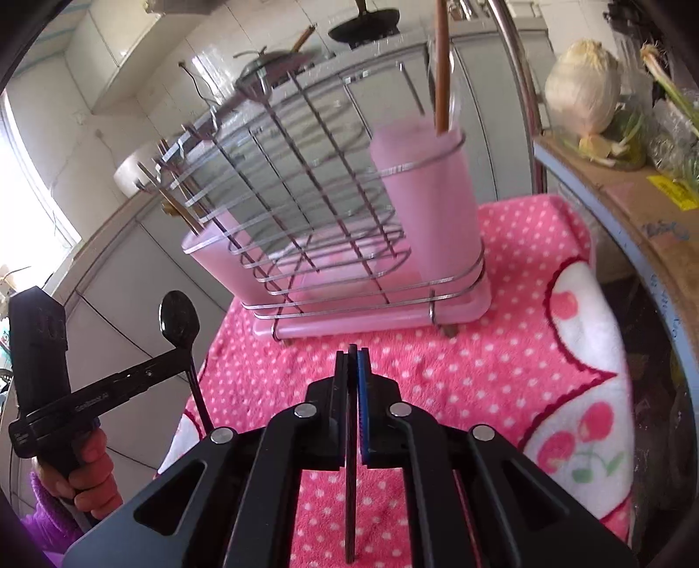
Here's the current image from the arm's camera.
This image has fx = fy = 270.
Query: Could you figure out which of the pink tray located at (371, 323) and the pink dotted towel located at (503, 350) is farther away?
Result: pink tray
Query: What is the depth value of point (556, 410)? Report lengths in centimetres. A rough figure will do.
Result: 14
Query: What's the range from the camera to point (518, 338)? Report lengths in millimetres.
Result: 194
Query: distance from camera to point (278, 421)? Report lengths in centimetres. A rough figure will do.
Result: 7
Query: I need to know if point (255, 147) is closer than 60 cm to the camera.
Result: no
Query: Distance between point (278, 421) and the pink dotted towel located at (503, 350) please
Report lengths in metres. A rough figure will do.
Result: 0.19
